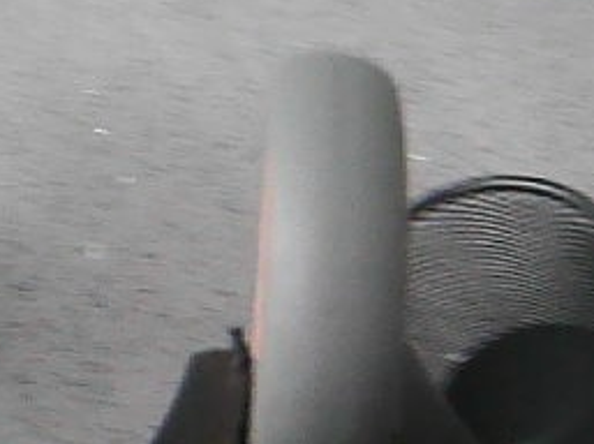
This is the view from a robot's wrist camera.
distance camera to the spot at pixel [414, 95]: 0.496 metres
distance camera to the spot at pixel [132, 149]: 0.542 metres
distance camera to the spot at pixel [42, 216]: 0.541 metres
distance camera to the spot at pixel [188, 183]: 0.518 metres
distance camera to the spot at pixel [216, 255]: 0.490 metres
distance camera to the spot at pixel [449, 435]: 0.093 metres
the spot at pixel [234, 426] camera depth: 0.096 metres
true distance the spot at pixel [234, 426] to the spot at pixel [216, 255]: 0.395 metres
